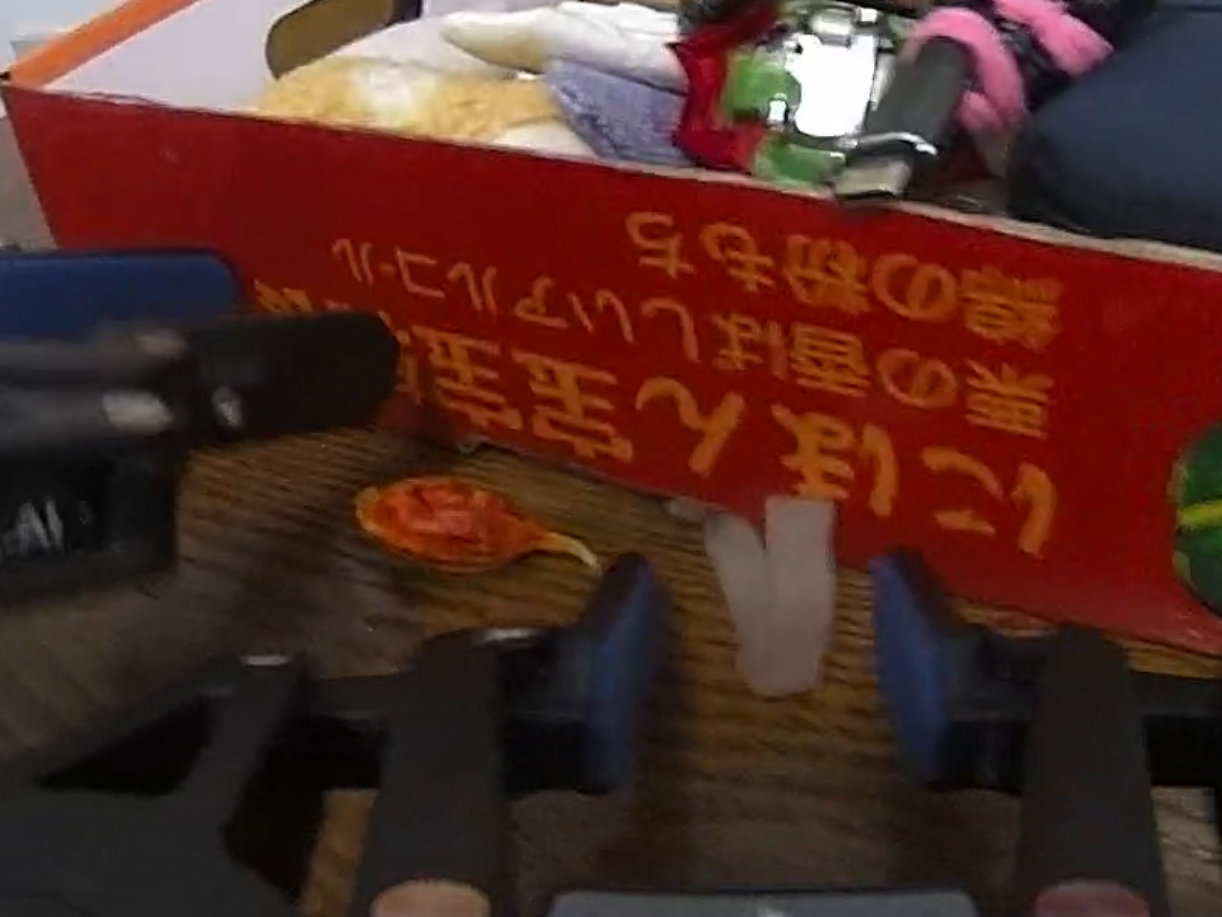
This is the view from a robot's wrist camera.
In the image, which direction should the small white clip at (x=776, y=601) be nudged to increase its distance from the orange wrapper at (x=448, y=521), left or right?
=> right
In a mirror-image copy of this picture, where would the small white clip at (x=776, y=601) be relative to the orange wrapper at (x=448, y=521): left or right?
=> left
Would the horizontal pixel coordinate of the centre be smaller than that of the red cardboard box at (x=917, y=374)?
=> yes
